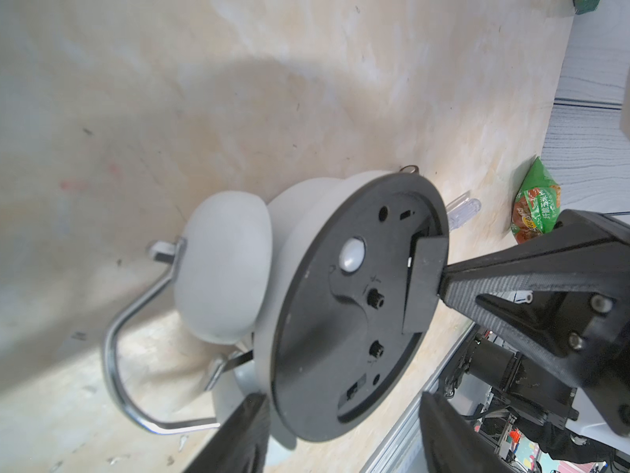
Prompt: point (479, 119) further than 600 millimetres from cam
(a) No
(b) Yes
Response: a

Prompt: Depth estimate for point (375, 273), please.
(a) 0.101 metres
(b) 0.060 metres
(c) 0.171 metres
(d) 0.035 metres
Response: a

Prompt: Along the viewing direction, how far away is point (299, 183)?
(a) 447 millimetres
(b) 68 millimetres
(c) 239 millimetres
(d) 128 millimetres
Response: d

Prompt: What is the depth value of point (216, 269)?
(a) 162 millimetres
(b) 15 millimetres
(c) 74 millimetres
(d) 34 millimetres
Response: c

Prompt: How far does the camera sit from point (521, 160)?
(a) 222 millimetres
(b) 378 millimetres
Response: b

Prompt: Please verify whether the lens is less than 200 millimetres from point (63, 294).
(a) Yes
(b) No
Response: a

